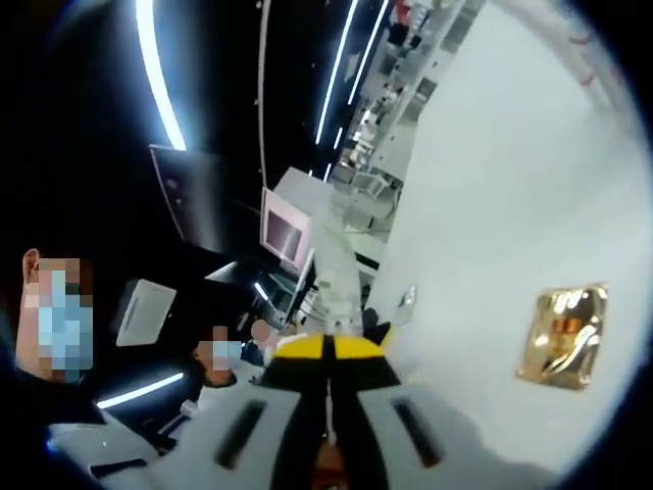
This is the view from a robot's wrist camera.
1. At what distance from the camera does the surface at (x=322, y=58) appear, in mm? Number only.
2998
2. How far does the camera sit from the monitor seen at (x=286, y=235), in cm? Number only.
81.0
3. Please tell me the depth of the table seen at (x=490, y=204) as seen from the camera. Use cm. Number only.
19.4
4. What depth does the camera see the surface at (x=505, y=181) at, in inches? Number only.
6.8
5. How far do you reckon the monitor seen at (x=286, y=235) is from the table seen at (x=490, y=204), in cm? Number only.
70.5
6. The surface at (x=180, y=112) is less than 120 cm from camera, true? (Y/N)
N.
